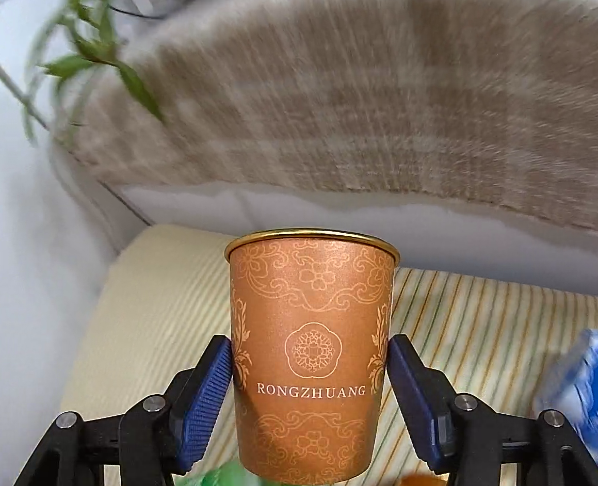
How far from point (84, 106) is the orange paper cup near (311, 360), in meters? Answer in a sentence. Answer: The straight-line distance between the orange paper cup near (311, 360) and point (84, 106) is 0.28 meters.
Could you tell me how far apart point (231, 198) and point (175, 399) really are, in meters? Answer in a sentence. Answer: In the real scene, point (231, 198) and point (175, 399) are separated by 0.22 meters, point to point.
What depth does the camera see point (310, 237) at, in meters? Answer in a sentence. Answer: In this image, the depth of point (310, 237) is roughly 0.10 meters.
